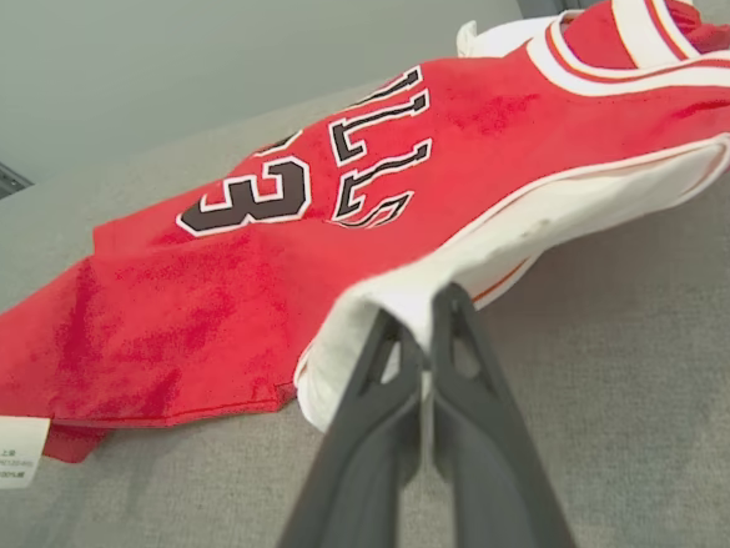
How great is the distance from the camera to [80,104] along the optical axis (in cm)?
98.9

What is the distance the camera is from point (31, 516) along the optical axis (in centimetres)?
34.2

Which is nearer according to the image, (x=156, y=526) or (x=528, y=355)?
(x=528, y=355)

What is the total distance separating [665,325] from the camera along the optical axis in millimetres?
242

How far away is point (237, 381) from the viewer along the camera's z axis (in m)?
0.32

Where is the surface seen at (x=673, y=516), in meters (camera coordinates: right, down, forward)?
(0.109, 0.086, 0.212)

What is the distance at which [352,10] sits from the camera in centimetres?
76.7

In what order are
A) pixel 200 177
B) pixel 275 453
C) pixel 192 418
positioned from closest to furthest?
1. pixel 275 453
2. pixel 192 418
3. pixel 200 177

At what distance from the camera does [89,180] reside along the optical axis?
514 millimetres

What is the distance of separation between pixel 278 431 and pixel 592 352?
0.15m

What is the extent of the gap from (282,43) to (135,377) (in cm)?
62.3

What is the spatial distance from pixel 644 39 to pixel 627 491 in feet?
0.61

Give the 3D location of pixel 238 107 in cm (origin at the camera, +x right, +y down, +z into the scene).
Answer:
(-19.2, -25.5, 94.5)

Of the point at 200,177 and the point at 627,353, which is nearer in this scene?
the point at 627,353

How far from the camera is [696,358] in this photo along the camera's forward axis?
9.12 inches

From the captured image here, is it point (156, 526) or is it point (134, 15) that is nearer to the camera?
point (156, 526)

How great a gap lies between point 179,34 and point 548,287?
73.8 centimetres

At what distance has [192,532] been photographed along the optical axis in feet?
0.96

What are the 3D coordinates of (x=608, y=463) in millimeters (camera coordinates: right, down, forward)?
(92, 72, 228)

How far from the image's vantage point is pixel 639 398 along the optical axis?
0.23 m

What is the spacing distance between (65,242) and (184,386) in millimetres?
215

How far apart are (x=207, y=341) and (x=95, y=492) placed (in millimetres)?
97

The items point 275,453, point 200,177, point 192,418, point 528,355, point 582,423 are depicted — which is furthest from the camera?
point 200,177
